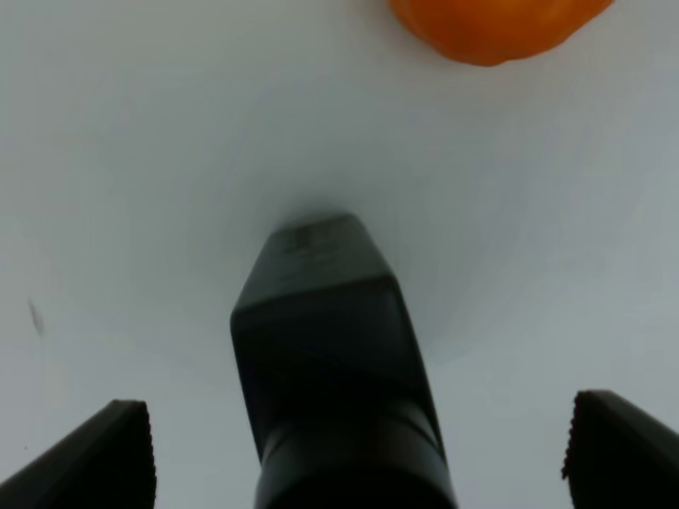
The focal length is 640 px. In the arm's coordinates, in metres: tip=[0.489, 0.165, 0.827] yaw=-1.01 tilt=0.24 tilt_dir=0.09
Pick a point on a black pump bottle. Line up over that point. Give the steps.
Black pump bottle: at (334, 360)
Where the gripper would land: (362, 415)
Offset right in the picture ≈ -0.006 m
Offset up in the picture ≈ 0.013 m
Picture right, in the arm's axes = (cos(yaw), sin(yaw)) = (cos(-1.01), sin(-1.01)) = (0.532, -0.847)
Picture up, in the arm's axes = (-sin(yaw), cos(yaw)) = (0.847, 0.532)
Move = offset right × picture right + offset up × picture up = -0.006 × (0.532, -0.847) + 0.013 × (0.847, 0.532) = (0.008, 0.012) m
New position = tip + move = (0.489, 0.165) + (0.008, 0.012) = (0.497, 0.177) m
Length of the move = √(0.008² + 0.012²) = 0.014 m
Lined up already (within 0.02 m)? 0.014 < 0.02, so yes
